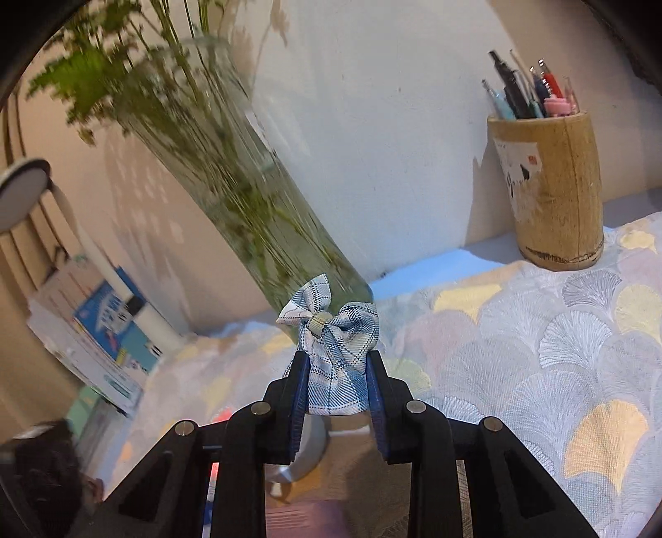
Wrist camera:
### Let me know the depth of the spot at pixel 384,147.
The depth is 203 mm.

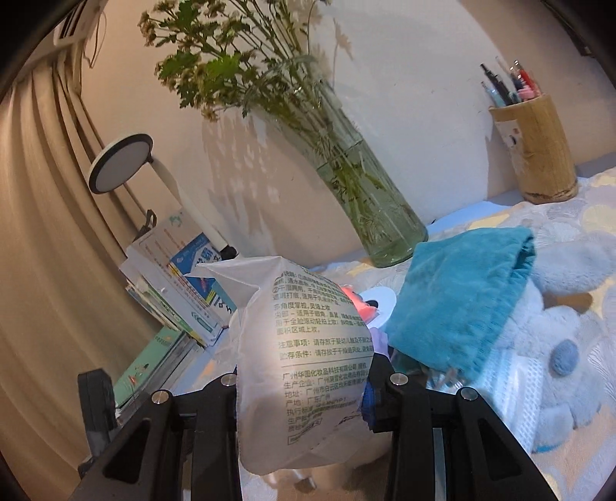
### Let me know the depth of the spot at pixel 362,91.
The depth is 254 mm.

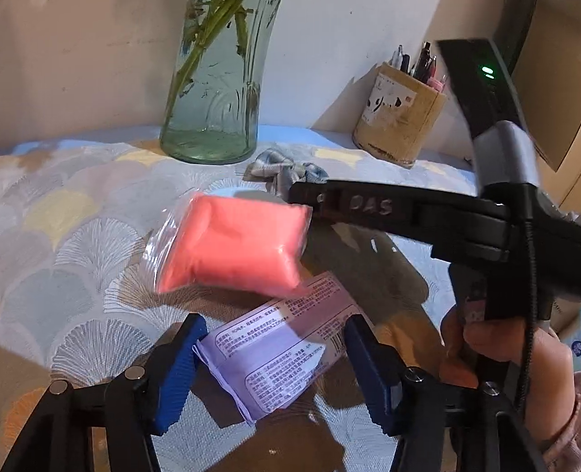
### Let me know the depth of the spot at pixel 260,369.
The depth is 102 mm.

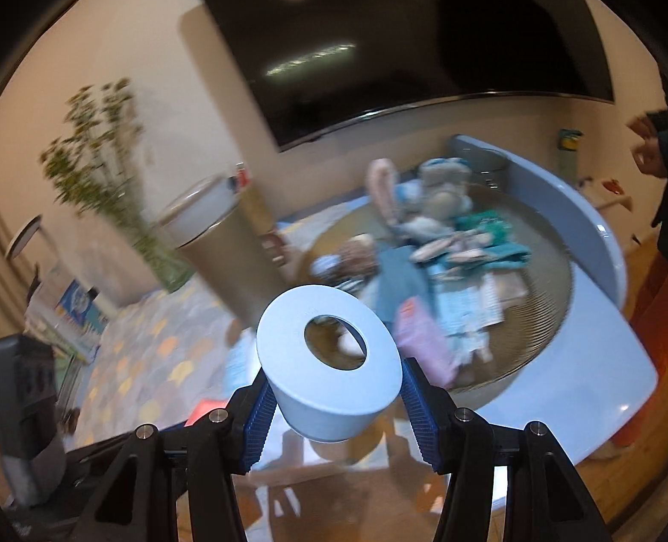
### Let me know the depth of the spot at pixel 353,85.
The depth is 356 mm.

